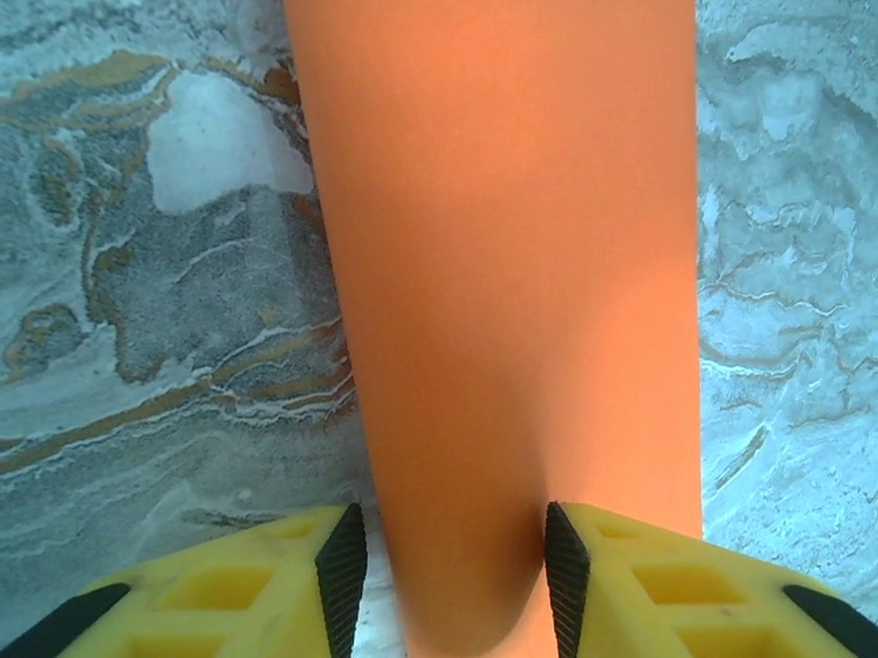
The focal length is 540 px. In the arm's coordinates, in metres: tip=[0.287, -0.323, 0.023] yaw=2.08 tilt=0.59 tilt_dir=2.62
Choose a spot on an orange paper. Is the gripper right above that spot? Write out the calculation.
Orange paper: at (504, 143)
Spot straight below the gripper: (453, 532)
Offset right in the image ≈ 0.006 m
Offset up in the image ≈ 0.064 m
Image right, in the arm's axes = (cos(yaw), sin(yaw)) = (cos(2.08), sin(2.08)) = (-0.487, 0.873)
Image up, in the arm's axes = (-sin(yaw), cos(yaw)) = (-0.873, -0.487)
Move = offset right · image right + offset up · image up = 0.006 · (-0.487, 0.873) + 0.064 · (-0.873, -0.487) = (-0.059, -0.026) m
New position = tip + move = (0.287, -0.323) + (-0.059, -0.026) = (0.228, -0.349) m
Distance to move = √((-0.059)² + (-0.026)²) = 0.064 m
Lined up (within 0.02 m)? 0.064 ≥ 0.02, so no
